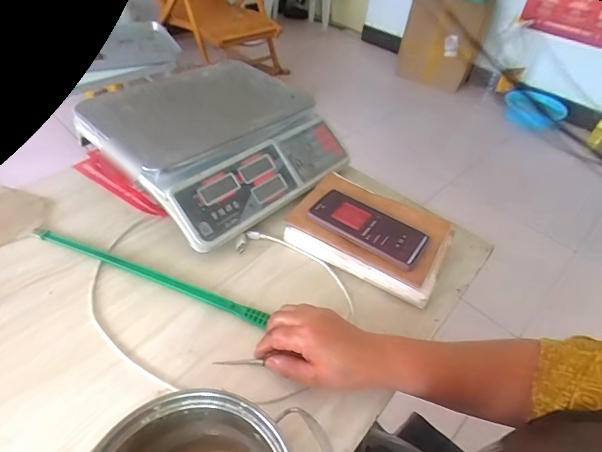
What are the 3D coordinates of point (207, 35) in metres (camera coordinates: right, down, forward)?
(-0.482, -0.979, 2.001)

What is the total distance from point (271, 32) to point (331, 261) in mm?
2035

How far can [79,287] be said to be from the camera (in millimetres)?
472

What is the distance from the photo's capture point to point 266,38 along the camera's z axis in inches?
88.43

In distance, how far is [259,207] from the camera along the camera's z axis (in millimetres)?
556

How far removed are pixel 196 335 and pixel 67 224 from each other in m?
0.268

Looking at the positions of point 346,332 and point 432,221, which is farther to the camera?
point 432,221

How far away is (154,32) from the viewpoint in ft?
5.556

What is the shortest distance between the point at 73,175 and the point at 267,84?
35.1cm

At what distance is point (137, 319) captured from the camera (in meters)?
0.446

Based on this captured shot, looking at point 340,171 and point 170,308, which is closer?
point 170,308

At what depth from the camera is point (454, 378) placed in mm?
391

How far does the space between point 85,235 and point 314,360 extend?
0.373 metres

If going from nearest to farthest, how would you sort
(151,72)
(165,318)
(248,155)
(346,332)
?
1. (346,332)
2. (165,318)
3. (248,155)
4. (151,72)

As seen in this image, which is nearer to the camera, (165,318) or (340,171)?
(165,318)

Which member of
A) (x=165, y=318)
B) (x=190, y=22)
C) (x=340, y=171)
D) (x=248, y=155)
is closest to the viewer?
(x=165, y=318)

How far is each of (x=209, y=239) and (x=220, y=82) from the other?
30.8cm

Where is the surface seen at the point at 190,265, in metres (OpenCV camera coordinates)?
(-0.148, 0.052, 0.518)

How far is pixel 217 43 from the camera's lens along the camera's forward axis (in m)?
2.048

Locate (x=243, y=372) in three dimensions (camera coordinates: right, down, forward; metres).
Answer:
(-0.062, 0.155, 0.414)

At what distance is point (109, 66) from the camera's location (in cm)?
158.6

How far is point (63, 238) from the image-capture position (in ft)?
1.683

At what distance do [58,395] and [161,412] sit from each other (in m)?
0.158
